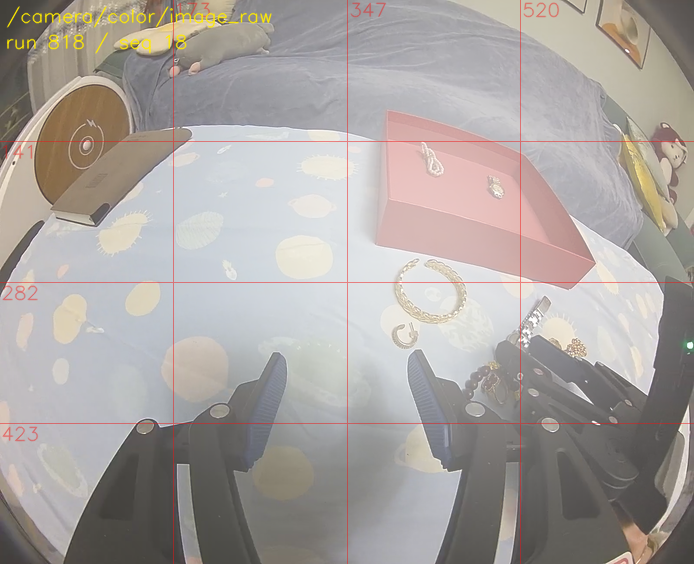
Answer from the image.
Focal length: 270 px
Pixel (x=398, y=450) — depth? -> 0.137 m
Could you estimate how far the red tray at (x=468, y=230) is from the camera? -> 0.197 m
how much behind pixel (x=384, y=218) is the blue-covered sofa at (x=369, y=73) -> 0.465 m
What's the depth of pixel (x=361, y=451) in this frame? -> 0.134 m
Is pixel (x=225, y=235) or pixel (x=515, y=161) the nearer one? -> pixel (x=225, y=235)
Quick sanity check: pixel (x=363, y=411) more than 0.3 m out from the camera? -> no
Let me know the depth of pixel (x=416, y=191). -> 0.283 m
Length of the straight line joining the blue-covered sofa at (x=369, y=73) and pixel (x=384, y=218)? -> 0.805 m
